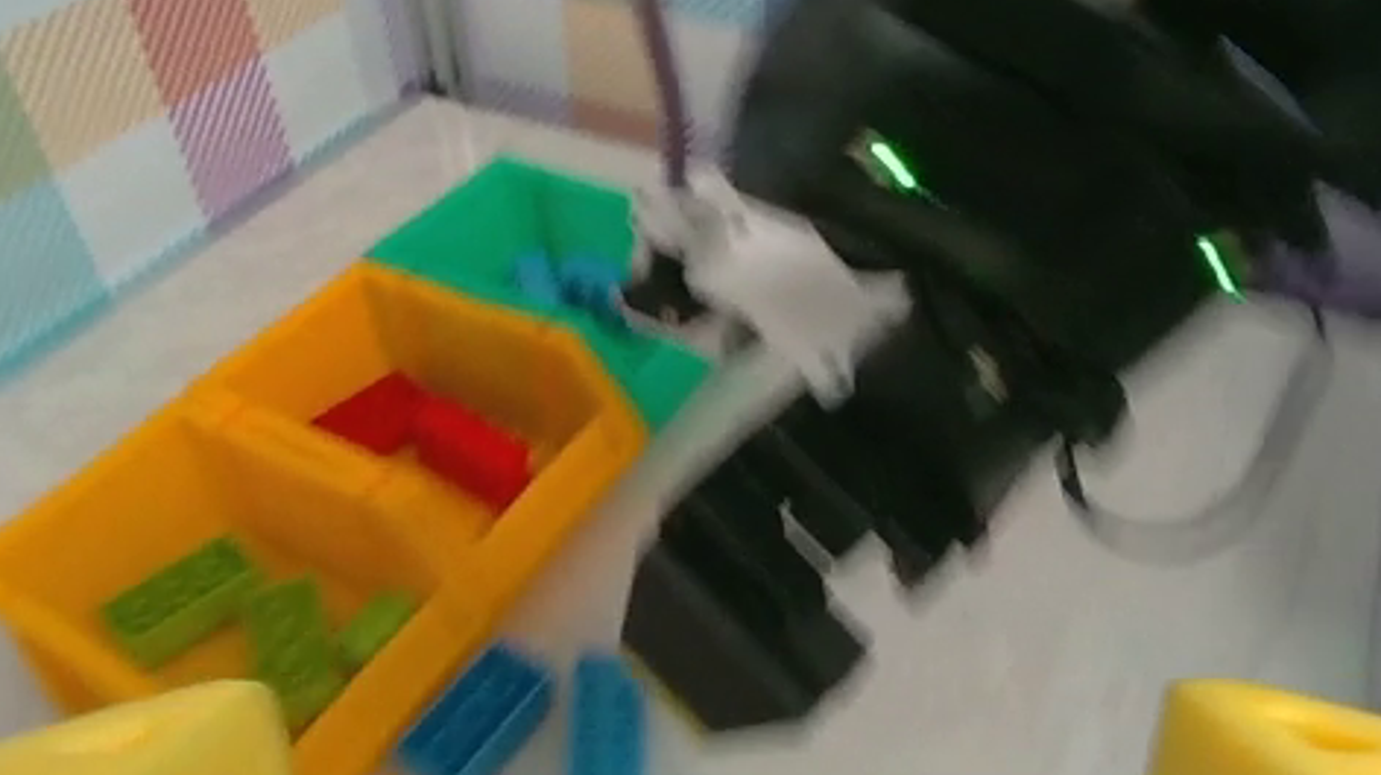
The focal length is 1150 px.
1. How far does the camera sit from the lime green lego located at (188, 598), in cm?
Somewhere near 50.2 centimeters.
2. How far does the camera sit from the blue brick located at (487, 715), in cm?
Somewhere near 45.7 centimeters.
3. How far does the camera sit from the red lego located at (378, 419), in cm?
Somewhere near 58.9 centimeters.
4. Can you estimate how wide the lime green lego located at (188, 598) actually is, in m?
roughly 0.034 meters
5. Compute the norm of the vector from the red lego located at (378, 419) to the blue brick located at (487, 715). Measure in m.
approx 0.187 meters
